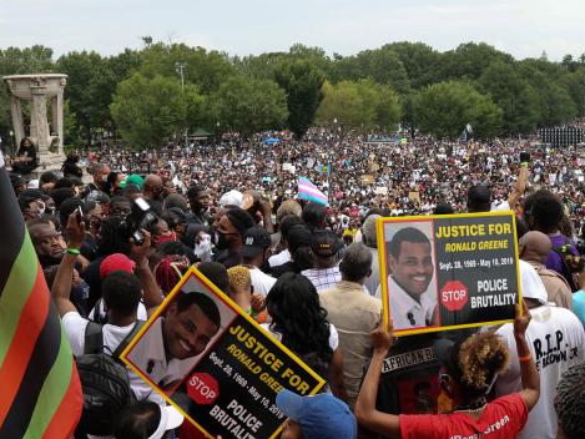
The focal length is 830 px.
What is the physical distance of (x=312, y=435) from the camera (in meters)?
3.08

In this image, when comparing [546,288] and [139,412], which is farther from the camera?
[546,288]

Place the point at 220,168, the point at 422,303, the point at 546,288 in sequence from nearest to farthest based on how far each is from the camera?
the point at 422,303 < the point at 546,288 < the point at 220,168

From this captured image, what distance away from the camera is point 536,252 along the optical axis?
17.8ft

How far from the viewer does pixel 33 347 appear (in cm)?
339

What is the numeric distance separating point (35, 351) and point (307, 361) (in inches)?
57.0

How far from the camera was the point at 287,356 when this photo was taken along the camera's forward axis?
3.72 metres

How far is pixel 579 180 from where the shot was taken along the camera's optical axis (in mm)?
46512

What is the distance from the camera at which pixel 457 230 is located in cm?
402

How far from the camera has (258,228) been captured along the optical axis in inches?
271

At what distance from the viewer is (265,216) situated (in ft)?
31.7

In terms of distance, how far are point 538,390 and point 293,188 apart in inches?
1671

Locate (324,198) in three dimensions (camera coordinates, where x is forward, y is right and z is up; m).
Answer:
(9.87, 0.39, 0.24)

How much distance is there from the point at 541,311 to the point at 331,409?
61.3 inches

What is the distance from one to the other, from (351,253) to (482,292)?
100 cm

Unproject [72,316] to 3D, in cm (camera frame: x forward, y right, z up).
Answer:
(484, -122, -54)

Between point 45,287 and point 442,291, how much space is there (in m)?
1.78

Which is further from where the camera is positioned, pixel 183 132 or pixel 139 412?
pixel 183 132

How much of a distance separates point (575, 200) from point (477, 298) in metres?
36.9

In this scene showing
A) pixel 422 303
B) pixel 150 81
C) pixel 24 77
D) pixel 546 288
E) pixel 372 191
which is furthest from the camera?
pixel 150 81

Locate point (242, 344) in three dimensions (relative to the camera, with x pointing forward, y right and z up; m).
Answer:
(3.78, -0.22, -0.56)

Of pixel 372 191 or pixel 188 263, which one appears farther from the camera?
pixel 372 191

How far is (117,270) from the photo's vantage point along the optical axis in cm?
529
